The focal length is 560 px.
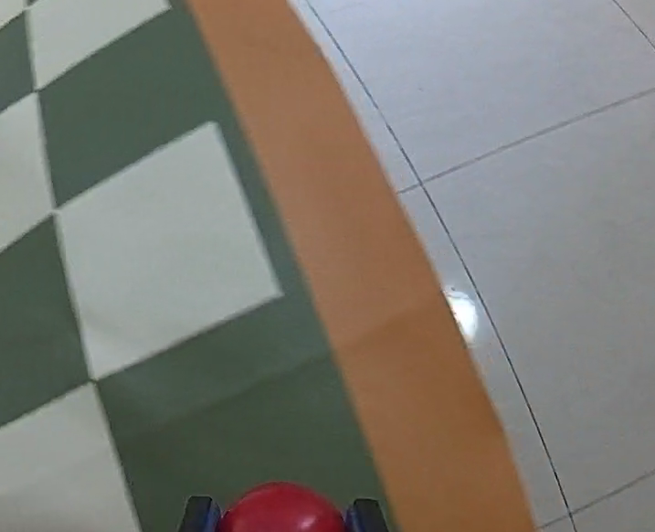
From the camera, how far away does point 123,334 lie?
0.186 m

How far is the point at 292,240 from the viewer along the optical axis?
0.181 metres

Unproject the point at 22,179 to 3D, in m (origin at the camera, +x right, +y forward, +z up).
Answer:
(-0.132, 0.220, 0.043)

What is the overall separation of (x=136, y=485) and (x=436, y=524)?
0.099 meters

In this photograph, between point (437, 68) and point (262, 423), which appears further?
point (437, 68)

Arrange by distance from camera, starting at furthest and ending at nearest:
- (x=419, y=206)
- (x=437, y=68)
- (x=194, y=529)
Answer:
(x=437, y=68)
(x=419, y=206)
(x=194, y=529)

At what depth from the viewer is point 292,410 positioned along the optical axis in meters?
0.165

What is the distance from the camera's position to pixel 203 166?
0.198 meters

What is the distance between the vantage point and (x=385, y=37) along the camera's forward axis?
1069 mm

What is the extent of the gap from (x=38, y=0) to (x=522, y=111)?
876 mm

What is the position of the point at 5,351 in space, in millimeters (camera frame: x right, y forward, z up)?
(-129, 197, -30)

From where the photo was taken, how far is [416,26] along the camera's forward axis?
1.066m

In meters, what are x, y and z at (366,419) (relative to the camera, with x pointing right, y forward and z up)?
(0.012, 0.160, -0.044)

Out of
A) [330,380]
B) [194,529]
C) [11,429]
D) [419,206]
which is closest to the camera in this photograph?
[194,529]

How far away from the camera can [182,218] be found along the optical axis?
7.63 inches

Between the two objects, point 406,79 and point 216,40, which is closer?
point 216,40

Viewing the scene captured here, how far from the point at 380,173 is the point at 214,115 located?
69mm

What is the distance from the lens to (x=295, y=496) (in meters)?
0.104

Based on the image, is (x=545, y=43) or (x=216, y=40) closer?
(x=216, y=40)

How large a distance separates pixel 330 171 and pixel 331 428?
0.083 metres

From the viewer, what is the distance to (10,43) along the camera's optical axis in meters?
0.255

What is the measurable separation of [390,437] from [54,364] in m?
0.126

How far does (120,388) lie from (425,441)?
0.104 m
